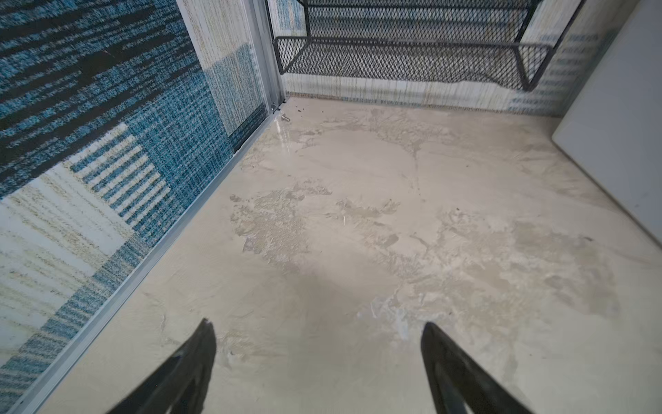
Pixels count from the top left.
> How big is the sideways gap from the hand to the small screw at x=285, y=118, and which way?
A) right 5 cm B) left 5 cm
B
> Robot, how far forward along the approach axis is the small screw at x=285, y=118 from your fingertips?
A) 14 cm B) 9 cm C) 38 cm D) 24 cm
C
